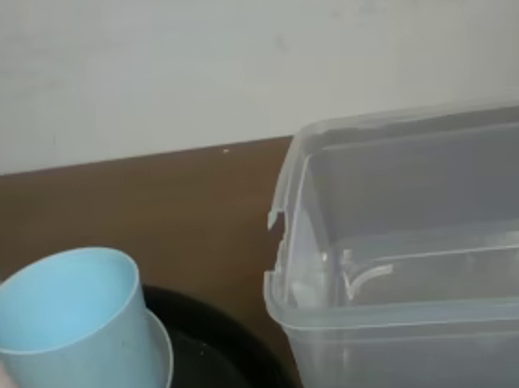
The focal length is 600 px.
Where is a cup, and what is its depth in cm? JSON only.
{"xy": [87, 340], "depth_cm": 25.3}
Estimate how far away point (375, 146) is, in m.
0.361
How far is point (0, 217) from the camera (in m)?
0.588
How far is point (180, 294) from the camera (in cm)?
38.6
